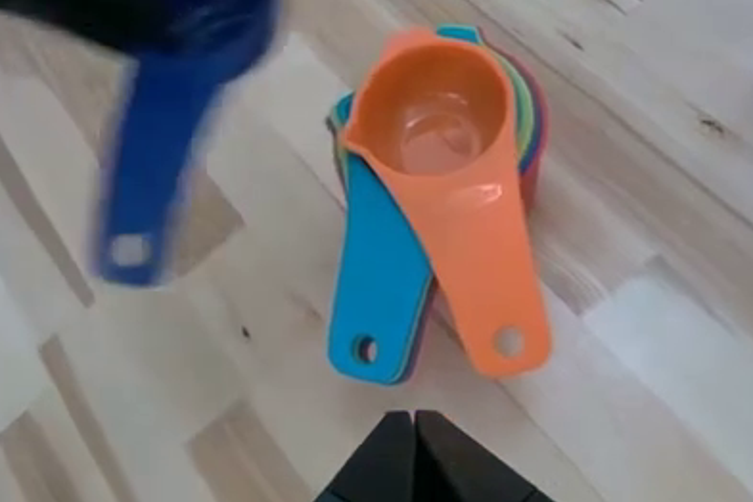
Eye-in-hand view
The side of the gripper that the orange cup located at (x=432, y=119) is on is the right.
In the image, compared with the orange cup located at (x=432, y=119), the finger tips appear lower.
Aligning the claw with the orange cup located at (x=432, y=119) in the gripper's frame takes 0.8 inches to the right and 1.9 inches up.
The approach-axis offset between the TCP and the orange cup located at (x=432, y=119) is 6.7 inches.
